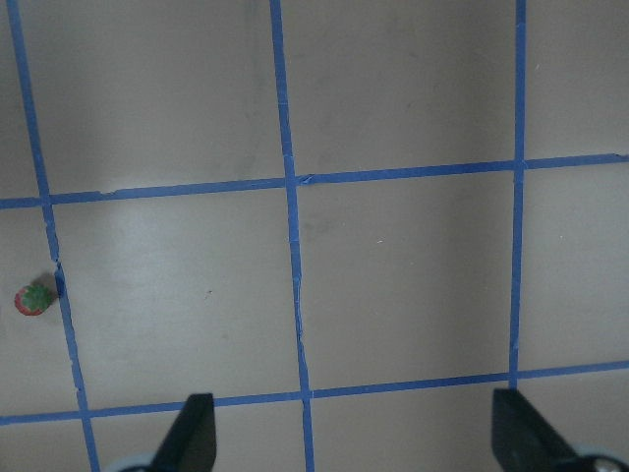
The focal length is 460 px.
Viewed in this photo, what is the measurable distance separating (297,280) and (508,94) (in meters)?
0.28

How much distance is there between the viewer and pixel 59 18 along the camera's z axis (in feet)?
1.37

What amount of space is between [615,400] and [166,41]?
62.8 centimetres

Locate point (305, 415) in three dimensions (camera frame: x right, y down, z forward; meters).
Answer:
(-0.012, 0.202, 0.517)

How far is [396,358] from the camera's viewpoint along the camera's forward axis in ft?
1.67

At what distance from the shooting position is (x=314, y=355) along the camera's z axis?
0.50m

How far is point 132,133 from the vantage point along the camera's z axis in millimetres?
442

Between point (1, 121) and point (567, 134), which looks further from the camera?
point (567, 134)

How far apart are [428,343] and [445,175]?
0.608ft

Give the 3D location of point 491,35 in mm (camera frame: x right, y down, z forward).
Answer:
(170, -195, 441)

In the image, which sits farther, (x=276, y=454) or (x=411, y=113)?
(x=276, y=454)

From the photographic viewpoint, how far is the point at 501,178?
471 millimetres

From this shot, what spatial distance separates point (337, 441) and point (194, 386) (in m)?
0.17

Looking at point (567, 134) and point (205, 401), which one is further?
point (567, 134)

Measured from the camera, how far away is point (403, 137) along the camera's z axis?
457 millimetres

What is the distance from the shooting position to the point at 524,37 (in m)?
0.44

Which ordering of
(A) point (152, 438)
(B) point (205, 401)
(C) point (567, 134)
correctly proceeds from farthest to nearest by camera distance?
(A) point (152, 438), (C) point (567, 134), (B) point (205, 401)

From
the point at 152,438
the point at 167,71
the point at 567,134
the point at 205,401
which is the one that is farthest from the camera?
the point at 152,438

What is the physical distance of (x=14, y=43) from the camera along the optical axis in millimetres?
419

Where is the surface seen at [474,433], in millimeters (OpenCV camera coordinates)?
(185, 229, 534)

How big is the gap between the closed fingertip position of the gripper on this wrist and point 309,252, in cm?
31.9

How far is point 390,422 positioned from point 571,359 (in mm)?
219

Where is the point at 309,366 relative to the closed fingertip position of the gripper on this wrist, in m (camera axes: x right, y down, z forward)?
(-0.020, 0.084, 0.344)

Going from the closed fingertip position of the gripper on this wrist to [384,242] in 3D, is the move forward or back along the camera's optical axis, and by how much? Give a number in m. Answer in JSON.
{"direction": "forward", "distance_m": 0.318}

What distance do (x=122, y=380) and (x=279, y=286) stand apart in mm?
201

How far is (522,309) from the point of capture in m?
0.50

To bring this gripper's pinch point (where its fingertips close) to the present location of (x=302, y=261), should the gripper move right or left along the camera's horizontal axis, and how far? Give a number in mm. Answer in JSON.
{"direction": "left", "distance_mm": 27}
